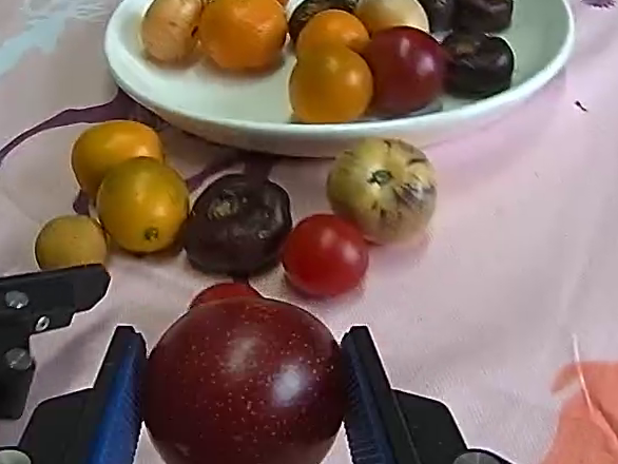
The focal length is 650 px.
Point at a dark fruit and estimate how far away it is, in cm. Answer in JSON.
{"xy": [243, 387], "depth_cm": 9.9}
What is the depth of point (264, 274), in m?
0.244
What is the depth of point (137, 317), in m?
0.233
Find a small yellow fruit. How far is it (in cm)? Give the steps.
Position in the image: (68, 240)
Edges: (34, 245), (105, 237)
Size in the image = √((105 − 34)² + (245 − 237)²) = 71 px
Physical size ≈ 2.8 cm
Depth = focal length × physical size ÷ size in the image = 650 × 2.8 ÷ 71 = 25.6 cm
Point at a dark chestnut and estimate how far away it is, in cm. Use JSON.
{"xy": [483, 6], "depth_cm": 33.9}
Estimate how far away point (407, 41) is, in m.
0.282
